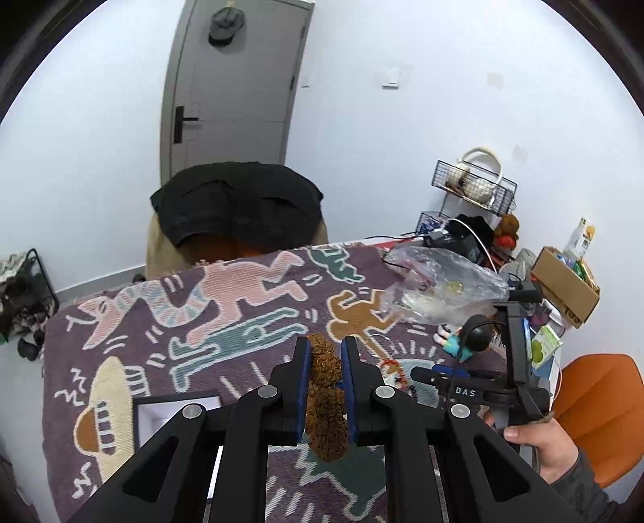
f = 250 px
- distance camera the open black box at pixel (155, 417)
Tell me briefly.
- Estimated at 0.199 m.
- How much further away from here is pixel (219, 143) than pixel (195, 97)? Tell me briefly.
- by 0.288 m
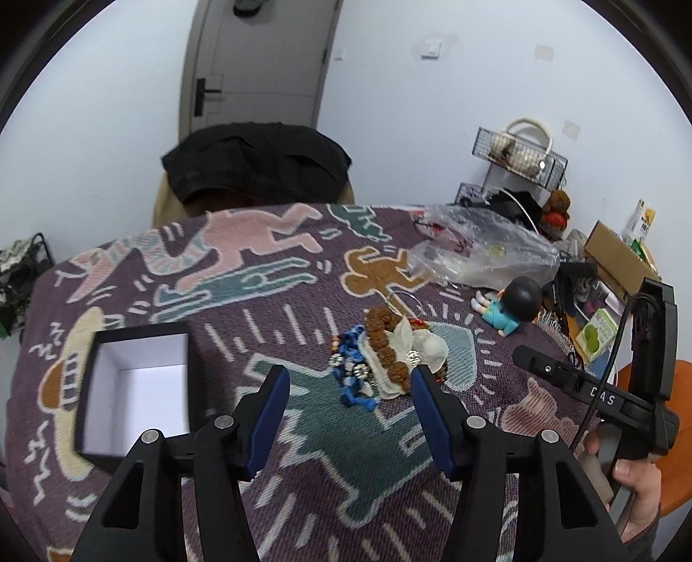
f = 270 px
- distance camera pixel (311, 250)
Tell me briefly.
- Estimated at 0.413 m.
- How much further away from here is pixel (299, 207) than pixel (237, 468)? Tell me briefly.
- by 0.395 m
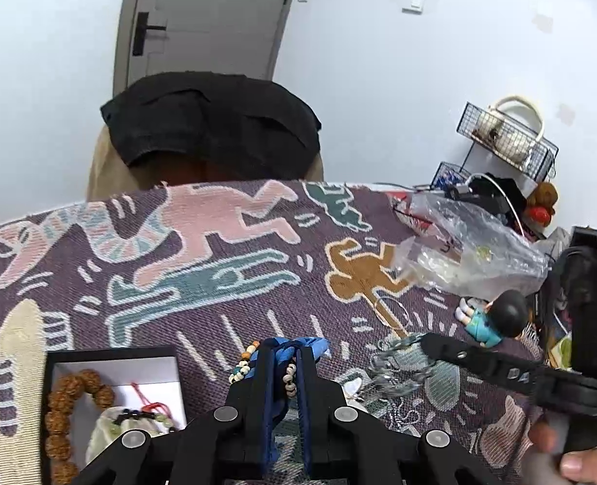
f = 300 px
- distance camera the black garment at pixel (208, 125)
Tell me briefly.
- Estimated at 0.556 m.
- How much further away from here is pixel (196, 143) than the black box at pixel (110, 361)? Tell me briefly.
- by 0.370 m
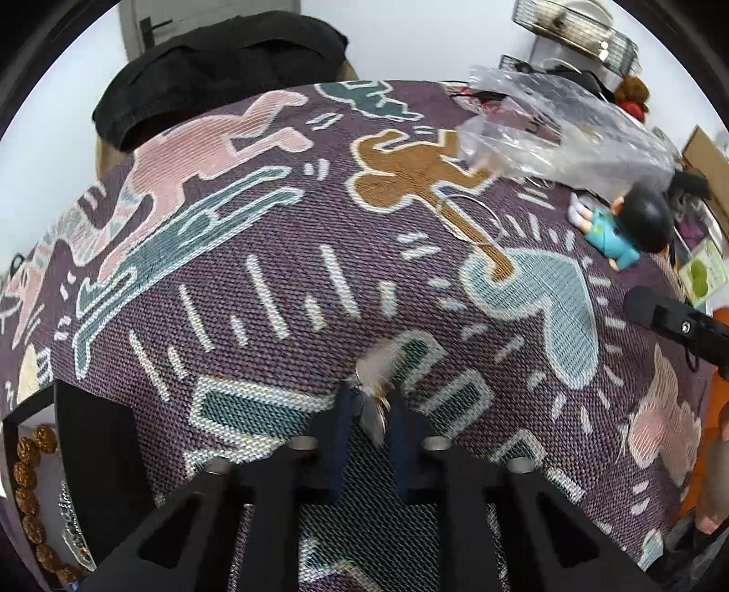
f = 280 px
- distance camera the purple woven cloth at pixel (283, 255)
Tell me briefly.
- Estimated at 0.162 m.
- How much further away from here is pixel (387, 116) than the butterfly brooch at pixel (374, 387)? Tell me briefly.
- by 0.132 m
